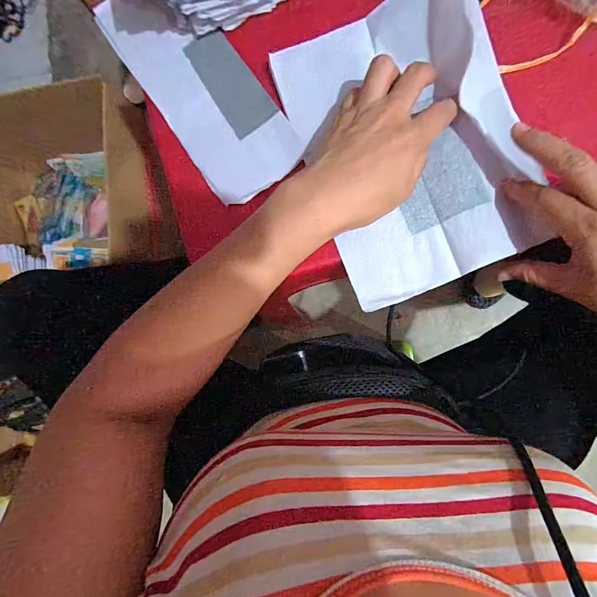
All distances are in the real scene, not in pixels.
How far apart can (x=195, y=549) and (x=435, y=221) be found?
0.269m

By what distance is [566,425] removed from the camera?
33.2 centimetres

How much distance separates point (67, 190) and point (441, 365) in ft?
2.959

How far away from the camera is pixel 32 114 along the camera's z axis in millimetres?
940

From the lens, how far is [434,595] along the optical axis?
0.443 ft

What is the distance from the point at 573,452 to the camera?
32.7cm

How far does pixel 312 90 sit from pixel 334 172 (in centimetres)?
11.7

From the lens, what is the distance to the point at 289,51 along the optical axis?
1.033 feet

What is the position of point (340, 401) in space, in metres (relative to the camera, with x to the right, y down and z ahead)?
(0.037, 0.088, 0.297)

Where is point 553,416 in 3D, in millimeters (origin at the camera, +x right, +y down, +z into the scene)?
(265, 122, 340)

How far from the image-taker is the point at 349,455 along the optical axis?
0.200 metres

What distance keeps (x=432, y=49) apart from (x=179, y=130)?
0.751 ft

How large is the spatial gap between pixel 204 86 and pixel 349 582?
15.02 inches

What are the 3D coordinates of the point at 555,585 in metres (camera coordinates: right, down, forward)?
(0.114, 0.126, 0.142)

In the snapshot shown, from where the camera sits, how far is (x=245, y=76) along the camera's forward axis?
0.331 meters

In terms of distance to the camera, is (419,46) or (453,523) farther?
(419,46)

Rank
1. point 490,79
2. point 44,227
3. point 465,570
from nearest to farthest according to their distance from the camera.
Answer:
point 465,570 → point 490,79 → point 44,227

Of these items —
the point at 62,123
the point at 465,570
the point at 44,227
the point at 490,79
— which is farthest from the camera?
the point at 62,123

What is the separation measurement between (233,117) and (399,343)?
0.585 meters

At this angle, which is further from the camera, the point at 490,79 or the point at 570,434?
the point at 570,434

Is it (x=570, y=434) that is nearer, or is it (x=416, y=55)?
(x=416, y=55)

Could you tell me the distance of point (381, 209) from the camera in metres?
0.258

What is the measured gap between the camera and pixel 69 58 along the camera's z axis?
1.020m
